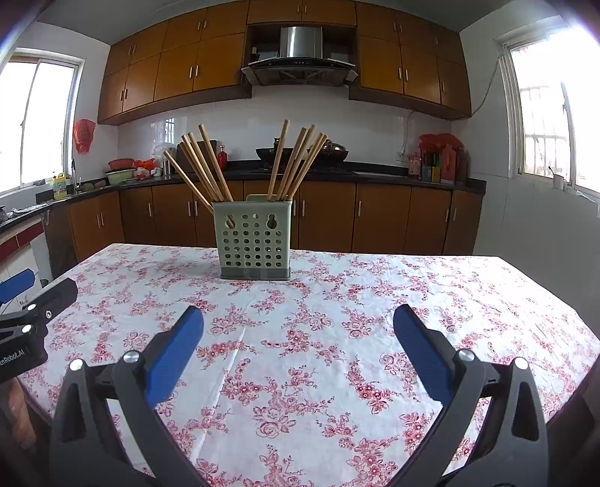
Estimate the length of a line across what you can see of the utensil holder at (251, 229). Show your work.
Actual size: about 12.7 cm
Opposite edges: (216, 237), (289, 237)
Size in pixels = 289 - 216 = 73 px
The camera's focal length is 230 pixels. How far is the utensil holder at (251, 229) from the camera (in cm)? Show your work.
Depth = focal length * actual size / size in pixels = 230 * 12.7 / 73 = 40.0 cm
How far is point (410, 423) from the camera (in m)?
0.146
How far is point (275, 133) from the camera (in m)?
1.878
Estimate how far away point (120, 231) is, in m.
1.541
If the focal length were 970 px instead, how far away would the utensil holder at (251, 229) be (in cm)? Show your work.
Depth = focal length * actual size / size in pixels = 970 * 12.7 / 73 = 168.8 cm
